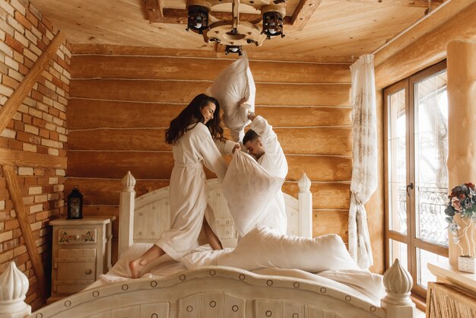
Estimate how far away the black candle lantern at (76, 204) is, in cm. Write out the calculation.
Opposite edges: (75, 185), (75, 219)
Actual span ~ 31.5 cm
Apparent span = 219 - 185 = 34 px
Focal length ~ 370 px
Distance from the camera = focal length * actual span / apparent span = 370 * 31.5 / 34 = 342.8 cm
